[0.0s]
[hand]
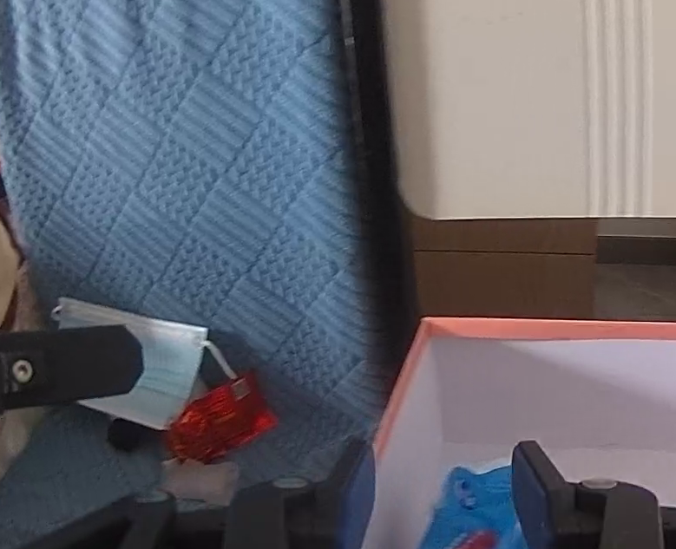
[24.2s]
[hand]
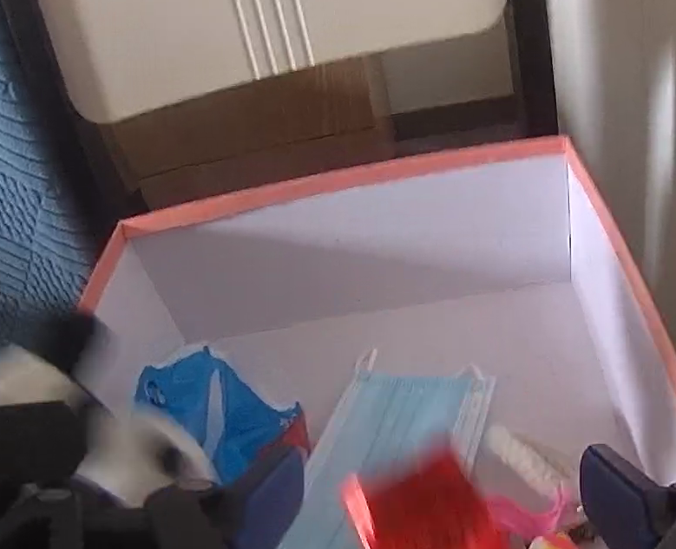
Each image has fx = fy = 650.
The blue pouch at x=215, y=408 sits 33.8 centimetres from the camera.
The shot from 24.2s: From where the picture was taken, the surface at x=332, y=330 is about 45.2 centimetres away.
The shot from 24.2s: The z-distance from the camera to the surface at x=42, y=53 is 36.6 centimetres.
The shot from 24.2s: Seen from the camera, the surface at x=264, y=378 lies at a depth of 44.6 centimetres.
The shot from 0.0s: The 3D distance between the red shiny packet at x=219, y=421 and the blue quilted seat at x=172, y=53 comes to 28.5 centimetres.
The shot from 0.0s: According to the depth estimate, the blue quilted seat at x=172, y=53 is 42.8 centimetres from the camera.
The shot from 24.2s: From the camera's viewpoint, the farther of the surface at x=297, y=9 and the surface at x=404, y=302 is the surface at x=404, y=302.
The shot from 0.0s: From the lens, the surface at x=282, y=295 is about 48.0 centimetres away.
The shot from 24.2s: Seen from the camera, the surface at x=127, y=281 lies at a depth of 41.8 centimetres.
